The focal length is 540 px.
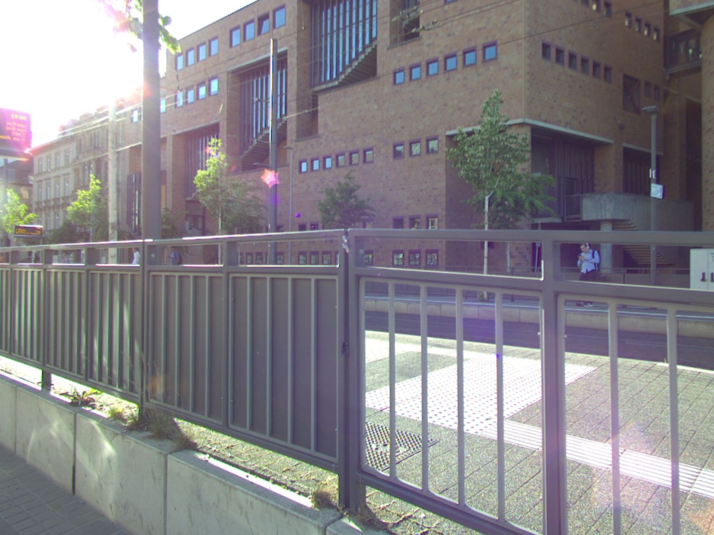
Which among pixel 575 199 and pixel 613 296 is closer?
pixel 613 296

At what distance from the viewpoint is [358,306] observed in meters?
14.8

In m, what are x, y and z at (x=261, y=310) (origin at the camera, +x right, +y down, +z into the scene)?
(-2.70, 1.18, 15.32)

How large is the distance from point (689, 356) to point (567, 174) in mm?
25786

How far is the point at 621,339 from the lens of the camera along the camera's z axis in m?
9.64

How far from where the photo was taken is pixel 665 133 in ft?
125

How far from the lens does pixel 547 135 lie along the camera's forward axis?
30050 mm

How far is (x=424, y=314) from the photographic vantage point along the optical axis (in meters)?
13.4

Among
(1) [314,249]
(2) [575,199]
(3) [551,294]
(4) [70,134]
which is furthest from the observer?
(4) [70,134]

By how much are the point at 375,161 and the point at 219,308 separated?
786 inches

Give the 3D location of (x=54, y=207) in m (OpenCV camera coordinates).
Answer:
(-37.69, -7.25, 66.67)

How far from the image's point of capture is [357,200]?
30.7 meters

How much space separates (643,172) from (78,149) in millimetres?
58991

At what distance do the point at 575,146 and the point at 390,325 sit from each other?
25305 millimetres

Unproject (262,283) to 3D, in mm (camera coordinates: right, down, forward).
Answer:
(-3829, 636, 21710)

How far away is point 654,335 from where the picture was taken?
1001cm

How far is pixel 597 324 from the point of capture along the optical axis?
10774 mm

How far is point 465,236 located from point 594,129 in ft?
31.0

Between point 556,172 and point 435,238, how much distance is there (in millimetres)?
7918

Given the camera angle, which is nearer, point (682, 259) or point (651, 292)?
point (651, 292)

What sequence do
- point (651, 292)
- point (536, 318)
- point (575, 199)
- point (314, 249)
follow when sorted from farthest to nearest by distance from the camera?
point (314, 249), point (575, 199), point (651, 292), point (536, 318)

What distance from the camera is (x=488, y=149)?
14.4m

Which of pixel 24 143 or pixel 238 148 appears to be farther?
pixel 238 148
